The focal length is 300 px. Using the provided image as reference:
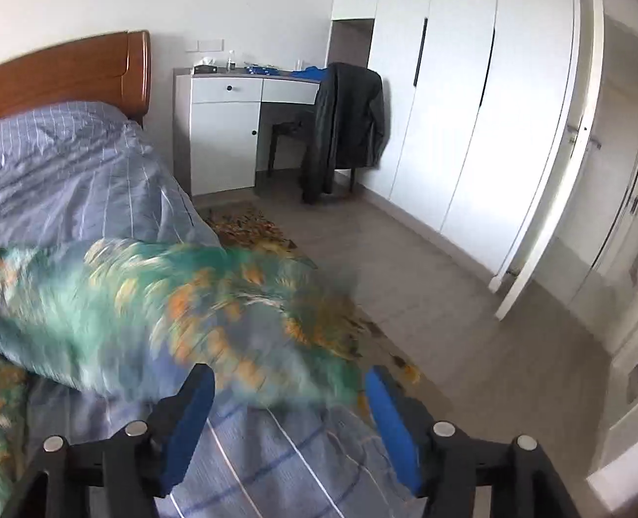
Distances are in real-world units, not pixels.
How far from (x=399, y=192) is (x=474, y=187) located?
1.897 feet

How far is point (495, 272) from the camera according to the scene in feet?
5.26

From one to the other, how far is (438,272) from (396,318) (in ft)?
1.80

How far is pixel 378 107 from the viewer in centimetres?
184.7

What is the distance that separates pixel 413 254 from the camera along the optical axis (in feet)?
5.73

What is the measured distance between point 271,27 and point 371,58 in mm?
784

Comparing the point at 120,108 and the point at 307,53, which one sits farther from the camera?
the point at 307,53

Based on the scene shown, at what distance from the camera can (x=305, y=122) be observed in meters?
1.83

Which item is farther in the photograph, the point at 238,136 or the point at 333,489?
the point at 238,136

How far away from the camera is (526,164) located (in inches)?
51.60

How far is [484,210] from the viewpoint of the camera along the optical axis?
158.5cm

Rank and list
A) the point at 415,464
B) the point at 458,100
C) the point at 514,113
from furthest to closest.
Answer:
1. the point at 458,100
2. the point at 514,113
3. the point at 415,464

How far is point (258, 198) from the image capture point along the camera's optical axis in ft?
6.48

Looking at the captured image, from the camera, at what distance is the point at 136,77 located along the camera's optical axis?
4.350 feet

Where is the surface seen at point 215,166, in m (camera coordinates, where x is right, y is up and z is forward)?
(-0.615, 0.577, 1.708)

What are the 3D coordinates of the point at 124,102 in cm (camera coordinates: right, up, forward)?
(-112.3, 98.1, 135.3)

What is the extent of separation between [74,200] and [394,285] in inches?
52.78
